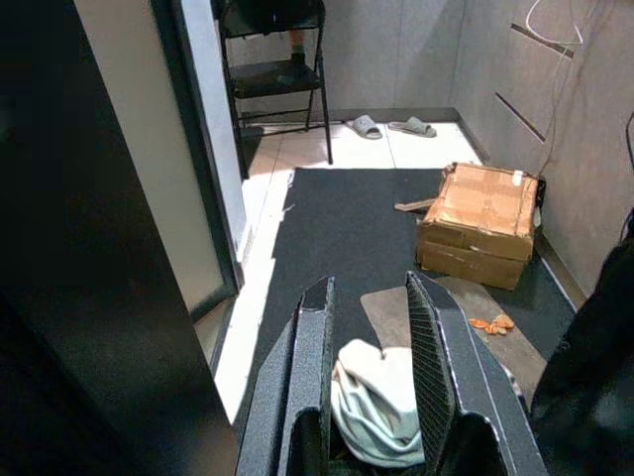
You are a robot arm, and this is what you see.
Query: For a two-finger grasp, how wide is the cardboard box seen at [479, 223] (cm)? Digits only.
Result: 27.7
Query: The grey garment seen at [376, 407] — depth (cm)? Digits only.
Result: 36.1
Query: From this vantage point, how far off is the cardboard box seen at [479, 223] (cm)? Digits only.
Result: 109.4
